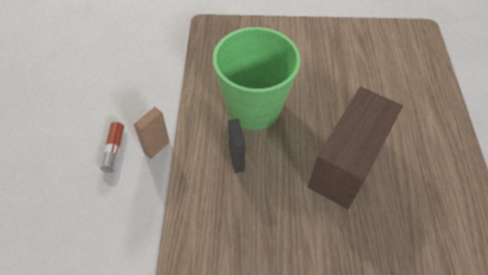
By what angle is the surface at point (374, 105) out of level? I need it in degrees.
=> 0 deg
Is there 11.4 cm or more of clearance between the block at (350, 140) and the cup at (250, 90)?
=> No
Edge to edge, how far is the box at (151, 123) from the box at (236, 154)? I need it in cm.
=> 5.9 cm
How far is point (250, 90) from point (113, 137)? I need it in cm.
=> 14.6 cm
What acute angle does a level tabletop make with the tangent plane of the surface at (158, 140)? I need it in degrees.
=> 90 deg
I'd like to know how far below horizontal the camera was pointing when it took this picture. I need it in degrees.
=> 58 deg
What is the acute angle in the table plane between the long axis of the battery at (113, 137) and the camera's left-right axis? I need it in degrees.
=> 89 deg
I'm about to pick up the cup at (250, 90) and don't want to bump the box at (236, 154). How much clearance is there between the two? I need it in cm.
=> 1.5 cm
